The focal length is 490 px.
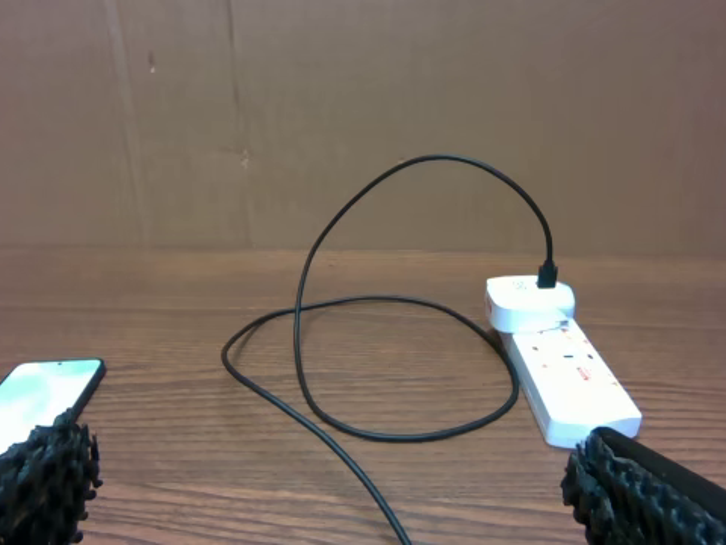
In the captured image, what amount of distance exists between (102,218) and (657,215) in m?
0.704

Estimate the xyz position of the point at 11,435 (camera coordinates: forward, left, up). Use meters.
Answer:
(0.329, 0.244, -0.113)

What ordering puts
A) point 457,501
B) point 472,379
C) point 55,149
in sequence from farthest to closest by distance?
1. point 55,149
2. point 472,379
3. point 457,501

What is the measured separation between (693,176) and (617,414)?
39.3 centimetres

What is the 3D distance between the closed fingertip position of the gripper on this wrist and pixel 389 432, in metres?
0.265

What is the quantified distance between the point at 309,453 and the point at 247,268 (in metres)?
0.307

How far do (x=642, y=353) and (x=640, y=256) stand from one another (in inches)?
9.06

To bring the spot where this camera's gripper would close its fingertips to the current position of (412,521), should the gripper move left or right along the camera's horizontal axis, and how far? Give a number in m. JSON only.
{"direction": "right", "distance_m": 0.032}

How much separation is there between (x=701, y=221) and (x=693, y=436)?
36.4 centimetres

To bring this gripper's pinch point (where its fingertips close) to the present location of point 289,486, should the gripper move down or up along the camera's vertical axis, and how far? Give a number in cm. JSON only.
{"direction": "down", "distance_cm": 9.9}

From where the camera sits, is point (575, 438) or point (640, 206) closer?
point (575, 438)

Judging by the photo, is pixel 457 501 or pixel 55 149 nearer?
pixel 457 501

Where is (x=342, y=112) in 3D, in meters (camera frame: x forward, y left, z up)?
(0.570, 0.025, 0.186)

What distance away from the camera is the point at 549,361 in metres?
0.381

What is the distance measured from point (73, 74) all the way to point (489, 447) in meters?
0.599

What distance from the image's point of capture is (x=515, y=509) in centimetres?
29.1

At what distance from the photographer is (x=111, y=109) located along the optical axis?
57.7 cm

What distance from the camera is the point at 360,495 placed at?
298 mm

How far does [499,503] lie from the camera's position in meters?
0.294

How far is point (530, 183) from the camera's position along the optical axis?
0.596 metres

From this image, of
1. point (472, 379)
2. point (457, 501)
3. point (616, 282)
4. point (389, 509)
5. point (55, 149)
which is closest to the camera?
point (389, 509)

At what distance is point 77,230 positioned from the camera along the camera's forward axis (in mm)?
645

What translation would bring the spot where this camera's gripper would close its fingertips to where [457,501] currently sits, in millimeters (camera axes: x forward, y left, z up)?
(200, -60, -102)

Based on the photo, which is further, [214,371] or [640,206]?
[640,206]

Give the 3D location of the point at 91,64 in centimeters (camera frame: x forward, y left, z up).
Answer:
(55.7, 31.8, 24.3)

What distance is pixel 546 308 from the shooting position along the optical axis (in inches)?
15.88

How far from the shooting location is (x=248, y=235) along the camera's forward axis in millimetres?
638
